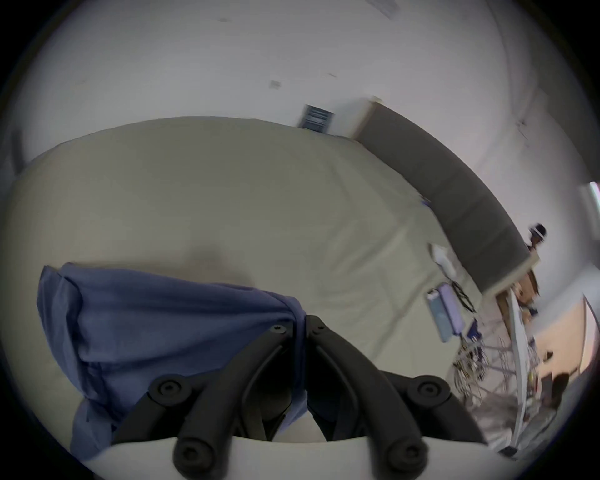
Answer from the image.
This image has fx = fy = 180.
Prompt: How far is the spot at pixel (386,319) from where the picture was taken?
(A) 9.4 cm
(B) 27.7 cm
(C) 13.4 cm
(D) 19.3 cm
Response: (B) 27.7 cm

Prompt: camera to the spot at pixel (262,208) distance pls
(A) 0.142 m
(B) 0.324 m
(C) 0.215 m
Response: (B) 0.324 m

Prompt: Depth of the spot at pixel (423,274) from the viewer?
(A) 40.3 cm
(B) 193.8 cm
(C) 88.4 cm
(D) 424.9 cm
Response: (A) 40.3 cm

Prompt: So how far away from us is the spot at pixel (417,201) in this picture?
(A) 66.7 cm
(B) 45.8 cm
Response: (A) 66.7 cm

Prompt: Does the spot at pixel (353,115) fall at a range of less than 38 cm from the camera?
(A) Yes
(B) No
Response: (B) No

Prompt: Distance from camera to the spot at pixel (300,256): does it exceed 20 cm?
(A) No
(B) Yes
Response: (B) Yes

